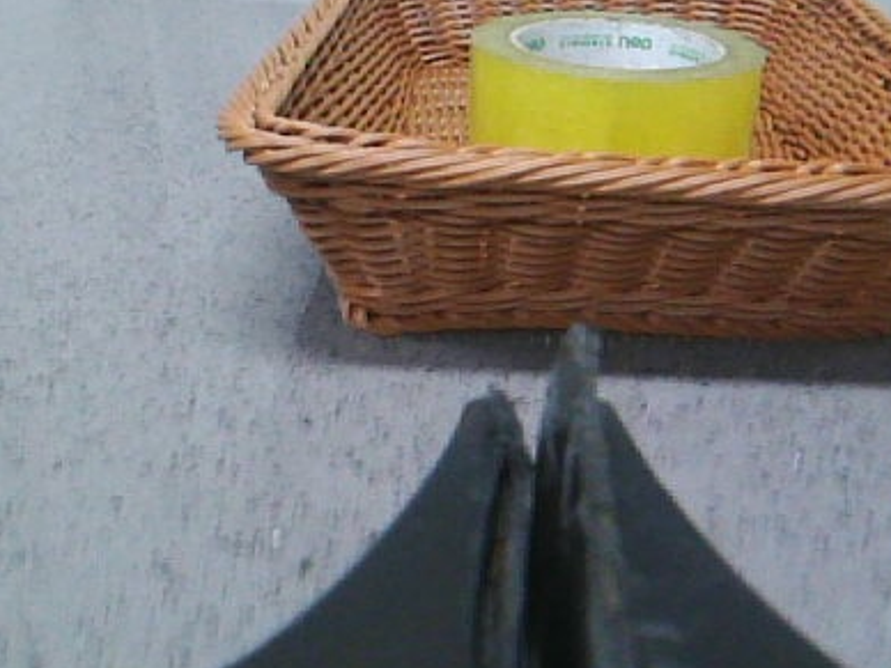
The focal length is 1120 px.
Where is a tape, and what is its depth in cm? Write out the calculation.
Pixel: (591, 81)
Endpoints: (472, 75), (759, 91)
Size in the image = sqrt((759 - 472)^2 + (91 - 75)^2) = 287 px
Real size: about 10.4 cm
Depth = focal length * real size / size in the image = 1120 * 10.4 / 287 = 40.6 cm
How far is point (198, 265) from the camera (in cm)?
37.5
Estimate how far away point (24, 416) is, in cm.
28.7
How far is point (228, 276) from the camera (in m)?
0.369
